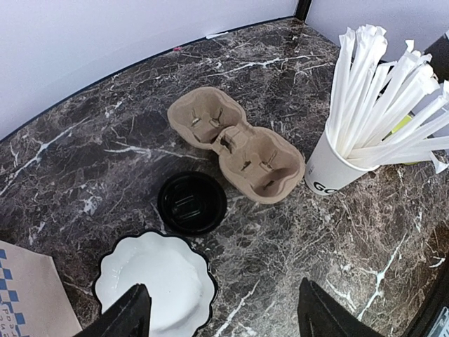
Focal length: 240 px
Q: How far into the scene is the cup seen at (330, 172), counting from the camera, in cm? Round it.
A: 28 cm
Q: my fingertips and the black lid seen at (192, 203): how far apart, in cm? Round it.
A: 23 cm
Q: Along the tool's pointing axis, how far past the tip is the white scalloped plate seen at (155, 260), in cm? Round it.
A: 14 cm
Q: State whether the white scalloped plate seen at (155, 260) appears left or right of the gripper.
A: left
Q: Where is the cup seen at (330, 172) left-right relative to the gripper fingers, and how far, in cm? Round it.
A: 14 cm right
